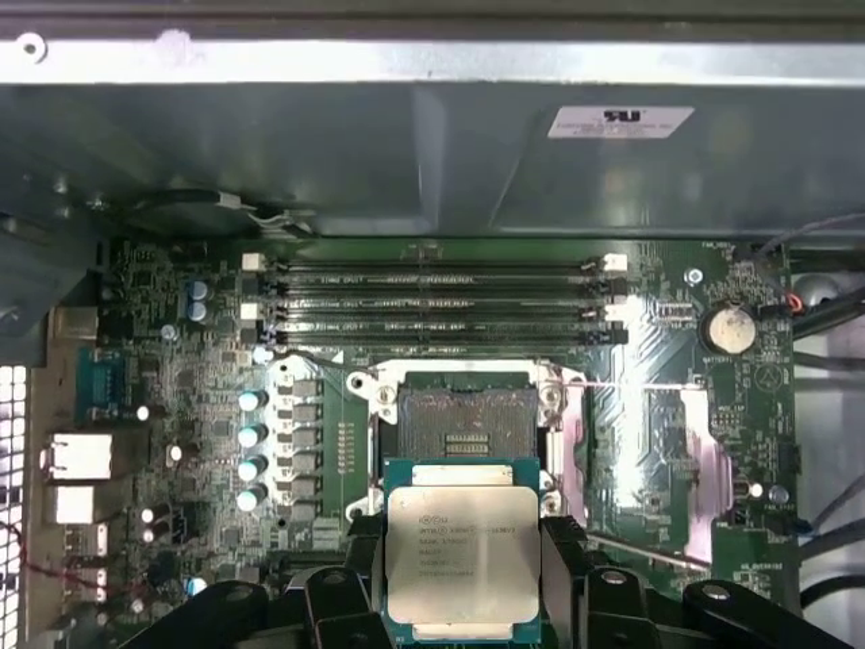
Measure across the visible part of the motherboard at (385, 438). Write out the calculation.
Real size ≈ 28.2 cm
Opposite edges: (148, 441), (794, 435)
Size in pixels = √((794 - 148)² + (441 - 435)²) = 646 px
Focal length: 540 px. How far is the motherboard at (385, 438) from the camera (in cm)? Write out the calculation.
Distance = focal length · real size / size in pixels = 540 · 28.2 / 646 = 23.6 cm
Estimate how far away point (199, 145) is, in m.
0.123
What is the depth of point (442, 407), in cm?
22.9
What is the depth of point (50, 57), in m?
0.085
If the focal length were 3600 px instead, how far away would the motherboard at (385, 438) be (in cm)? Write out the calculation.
Distance = focal length · real size / size in pixels = 3600 · 28.2 / 646 = 157.2 cm
